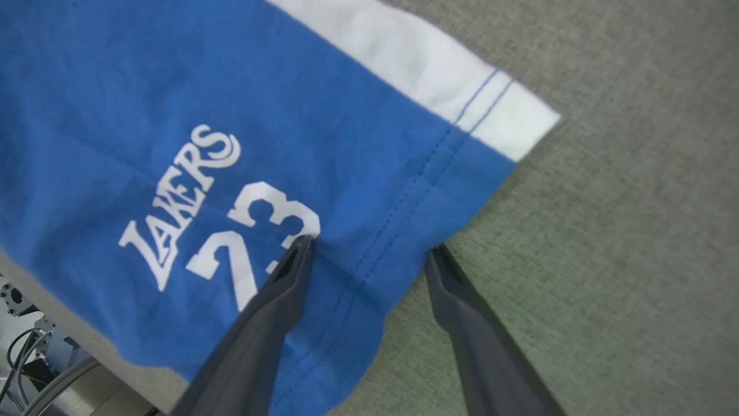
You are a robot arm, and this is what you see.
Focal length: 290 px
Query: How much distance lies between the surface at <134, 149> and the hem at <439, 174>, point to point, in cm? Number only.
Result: 12.0
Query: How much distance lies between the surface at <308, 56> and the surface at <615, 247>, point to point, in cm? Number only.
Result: 12.2
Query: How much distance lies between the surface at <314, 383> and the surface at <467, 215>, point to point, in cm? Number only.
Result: 8.7
